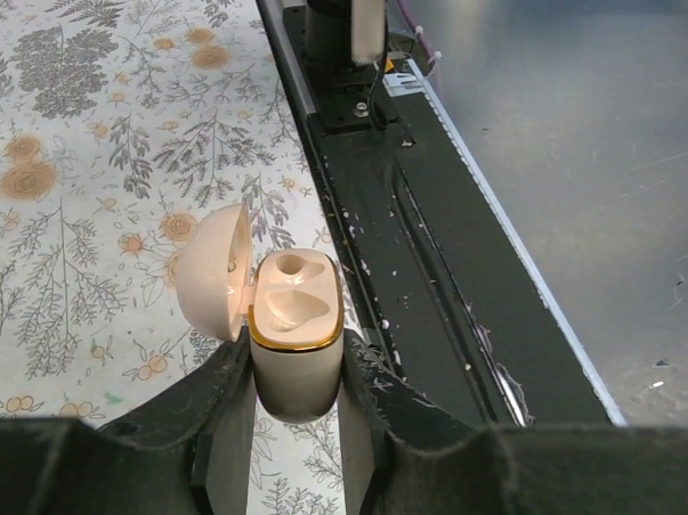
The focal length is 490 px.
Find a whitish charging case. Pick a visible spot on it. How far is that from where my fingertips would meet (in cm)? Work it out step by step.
Where the fingertips would meet: pixel (296, 340), depth: about 14.9 cm
Whitish charging case: pixel (289, 304), depth: about 12.1 cm
Forward = object depth - fingertip depth = 12.1 - 14.9 = -2.8 cm
Right of the fingertips: about -0.1 cm
Down from the fingertips: about -1.2 cm
Distance = sqrt(forward^2 + right^2 + down^2) = sqrt((-2.8)^2 + (-0.1)^2 + (-1.2)^2) = 3.0 cm
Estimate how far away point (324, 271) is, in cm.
13.1
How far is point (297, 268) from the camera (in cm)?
13.3
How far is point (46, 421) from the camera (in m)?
0.035
